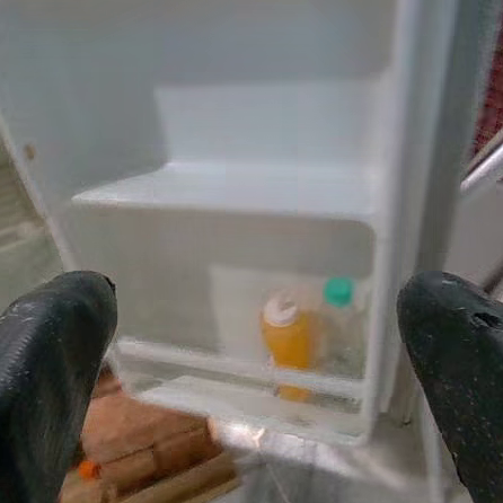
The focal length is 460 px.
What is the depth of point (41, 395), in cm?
6.7
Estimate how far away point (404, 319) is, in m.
0.101
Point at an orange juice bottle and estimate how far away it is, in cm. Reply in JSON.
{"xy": [284, 321], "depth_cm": 53.9}
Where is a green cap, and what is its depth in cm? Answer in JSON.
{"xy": [340, 288], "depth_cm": 48.9}
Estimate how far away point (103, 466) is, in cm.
77.1
